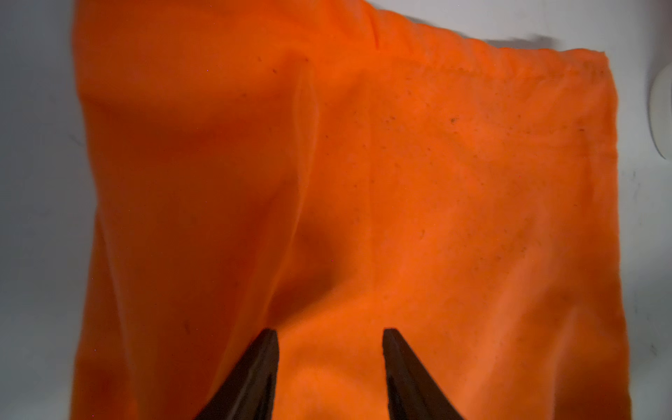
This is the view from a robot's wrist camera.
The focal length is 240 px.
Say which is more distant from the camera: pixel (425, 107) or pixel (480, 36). Pixel (480, 36)
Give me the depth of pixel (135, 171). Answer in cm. 9.0 centimetres
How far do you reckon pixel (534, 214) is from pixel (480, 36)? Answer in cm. 11.8 centimetres
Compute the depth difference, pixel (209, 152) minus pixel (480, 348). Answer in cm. -3.7 centimetres
